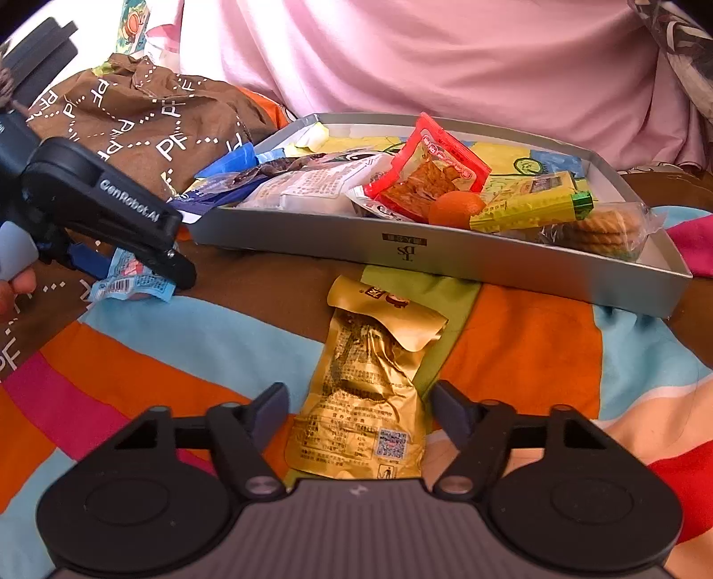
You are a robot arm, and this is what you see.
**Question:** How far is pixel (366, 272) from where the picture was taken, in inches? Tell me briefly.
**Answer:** Measured from the camera, pixel (366, 272) is 7.5 in away.

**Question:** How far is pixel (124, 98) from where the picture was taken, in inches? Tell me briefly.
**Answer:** Measured from the camera, pixel (124, 98) is 8.7 in away.

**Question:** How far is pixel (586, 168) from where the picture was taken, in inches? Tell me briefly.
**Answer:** Measured from the camera, pixel (586, 168) is 11.3 in away.

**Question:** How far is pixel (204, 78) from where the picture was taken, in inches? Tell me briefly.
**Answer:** Measured from the camera, pixel (204, 78) is 12.3 in away.

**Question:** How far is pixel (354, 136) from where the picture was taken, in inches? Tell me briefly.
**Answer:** Measured from the camera, pixel (354, 136) is 14.4 in away.

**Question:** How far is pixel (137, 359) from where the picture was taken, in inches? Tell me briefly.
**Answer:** Measured from the camera, pixel (137, 359) is 6.3 in away.

